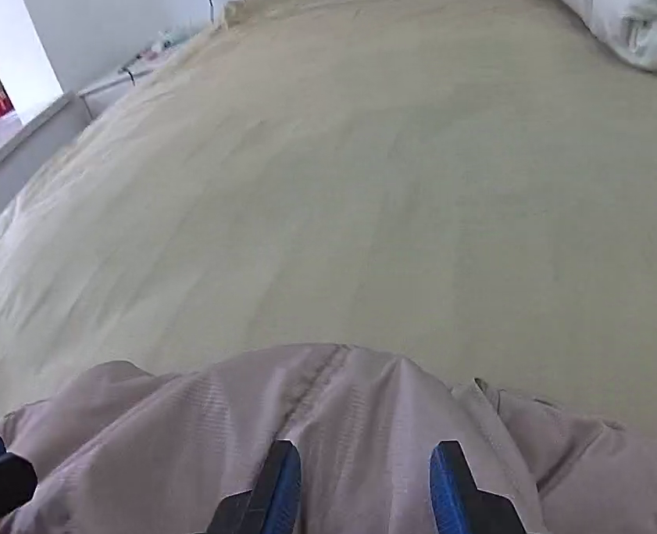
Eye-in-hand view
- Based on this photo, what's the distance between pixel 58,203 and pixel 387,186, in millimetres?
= 541
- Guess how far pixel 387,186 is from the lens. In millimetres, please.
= 511
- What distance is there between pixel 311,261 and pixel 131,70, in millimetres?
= 1548
